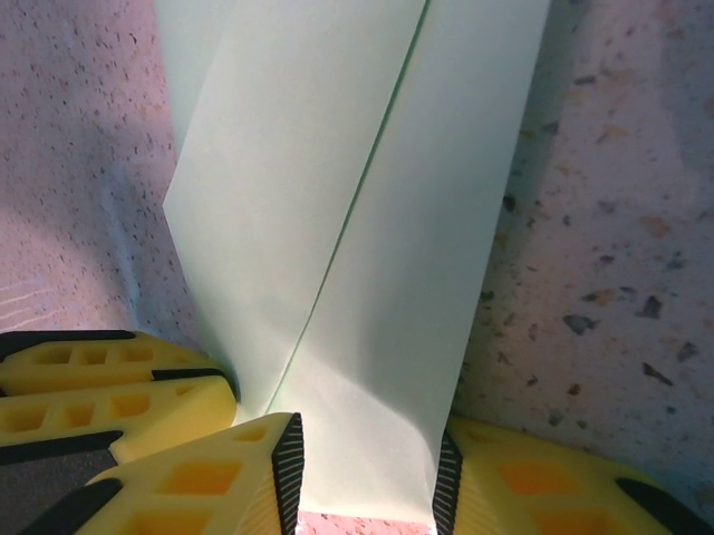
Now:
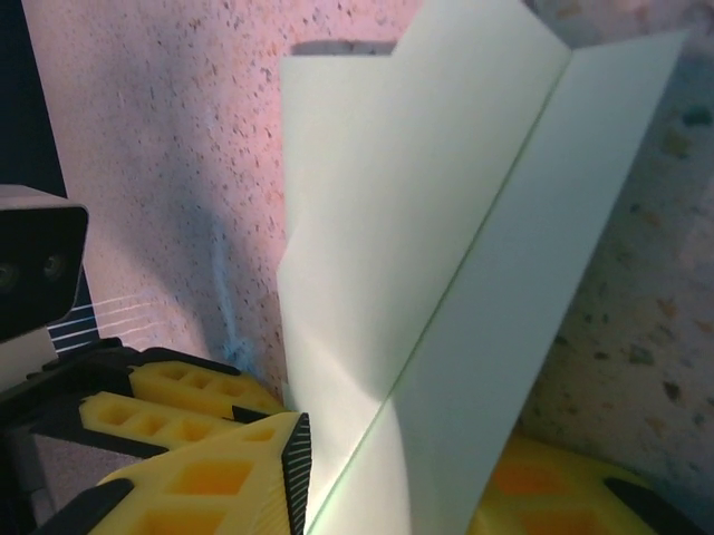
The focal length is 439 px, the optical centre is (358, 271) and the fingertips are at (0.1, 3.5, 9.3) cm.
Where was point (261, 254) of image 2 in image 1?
[144, 179]
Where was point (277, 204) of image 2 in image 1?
[153, 117]
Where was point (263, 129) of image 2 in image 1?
[128, 35]
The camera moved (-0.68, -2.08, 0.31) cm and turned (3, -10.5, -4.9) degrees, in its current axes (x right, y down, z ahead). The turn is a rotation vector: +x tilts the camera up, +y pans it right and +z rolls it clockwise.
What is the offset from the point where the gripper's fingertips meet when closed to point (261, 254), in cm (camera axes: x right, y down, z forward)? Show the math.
Match in image 1: (144, 179)
Lens distortion: small
With the camera's turn undone = (144, 179) rotated by (-3, 10.5, 4.9) degrees = (245, 195)
Shift in y = 195 - 254 = -59 px
Pixels from centre = 195 - 271 = -76 px
Depth = (focal length · move down - pixels from centre · move ahead) / shift = (439 · (-2.08) - (-76) · 0.31) / (-59) = (-913.12 - (-23.56)) / (-59) = -889.56 / (-59) = 15.1 cm
Right of the camera = (x - centre x) · depth / focal length = (261 - 358) · 15.1 / 439 = -3.3 cm
Down from the camera = (y - centre y) · depth / focal length = (254 - 271) · 15.1 / 439 = -0.6 cm
Offset = (right, down, depth) - fingertips = (-3.3, -0.6, 15.1) - (0.1, 3.5, 9.3) = (-3.4, -4.1, 5.8) cm
Between the fingers? no
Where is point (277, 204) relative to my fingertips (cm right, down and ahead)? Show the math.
Match in image 1: (153, 117)
Lens distortion: small
With the camera's turn undone = (153, 117) rotated by (-3, 10.5, 4.9) degrees = (258, 139)
Shift in y = 139 - 204 = -65 px
Pixels from centre = 139 - 271 = -132 px
Depth = (focal length · move down - pixels from centre · move ahead) / shift = (439 · (-2.08) - (-132) · 0.31) / (-65) = (-913.12 - (-40.92)) / (-65) = -872.2 / (-65) = 13.4 cm
Right of the camera = (x - centre x) · depth / focal length = (277 - 358) · 13.4 / 439 = -2.5 cm
Down from the camera = (y - centre y) · depth / focal length = (204 - 271) · 13.4 / 439 = -2.0 cm
Offset = (right, down, depth) - fingertips = (-2.5, -2.0, 13.4) - (0.1, 3.5, 9.3) = (-2.6, -5.5, 4.1) cm
Between the fingers? no
